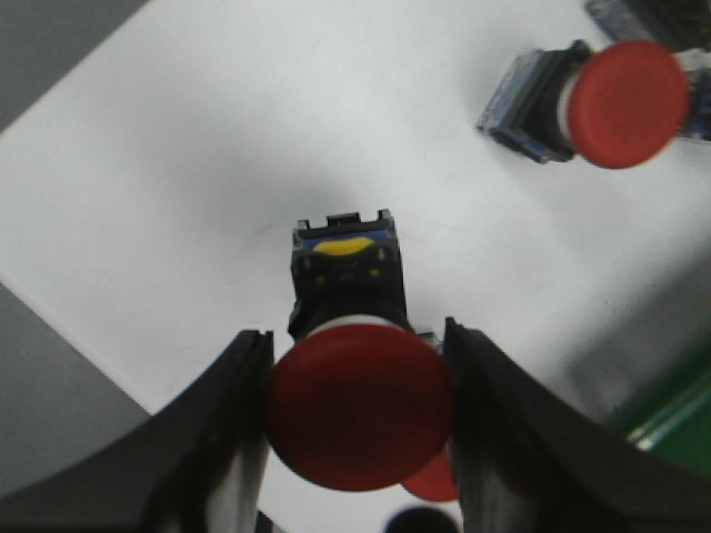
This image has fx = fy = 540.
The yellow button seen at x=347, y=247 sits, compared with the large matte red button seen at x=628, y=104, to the left in the photo.
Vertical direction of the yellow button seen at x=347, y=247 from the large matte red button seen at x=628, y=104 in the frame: down
